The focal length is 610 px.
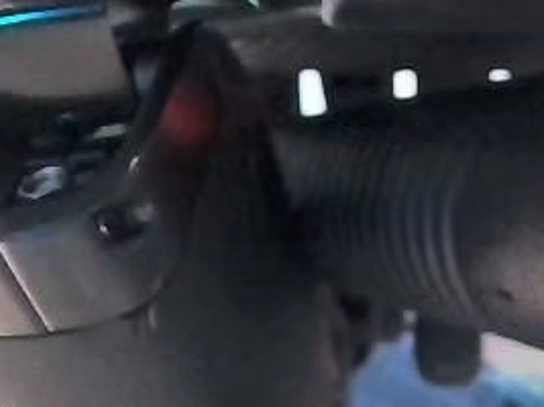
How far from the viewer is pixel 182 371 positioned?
0.063m

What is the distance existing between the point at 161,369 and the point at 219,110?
1.06 inches

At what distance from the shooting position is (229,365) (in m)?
0.066

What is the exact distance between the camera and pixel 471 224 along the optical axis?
0.060 m

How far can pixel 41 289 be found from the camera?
2.26 inches

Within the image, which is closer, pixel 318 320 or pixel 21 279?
pixel 21 279

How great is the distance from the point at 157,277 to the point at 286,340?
0.021 metres

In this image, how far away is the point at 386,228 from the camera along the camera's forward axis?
0.225ft

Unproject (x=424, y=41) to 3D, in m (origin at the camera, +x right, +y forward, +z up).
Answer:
(0.018, 0.072, 0.019)

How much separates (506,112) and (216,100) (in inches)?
1.17

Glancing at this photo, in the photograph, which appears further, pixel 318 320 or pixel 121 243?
pixel 318 320

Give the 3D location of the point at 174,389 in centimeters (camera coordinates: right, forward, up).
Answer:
(-1.0, 6.4, -1.9)

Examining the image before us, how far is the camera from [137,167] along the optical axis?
57 mm

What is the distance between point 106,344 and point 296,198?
0.030 meters

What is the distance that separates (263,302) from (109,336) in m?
0.017

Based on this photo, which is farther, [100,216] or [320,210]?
[320,210]

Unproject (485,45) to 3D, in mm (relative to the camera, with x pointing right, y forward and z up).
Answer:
(25, 70, 18)

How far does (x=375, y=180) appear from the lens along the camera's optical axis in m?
0.070

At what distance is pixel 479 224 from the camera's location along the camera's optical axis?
0.059 m

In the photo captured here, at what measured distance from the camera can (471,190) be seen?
0.061m
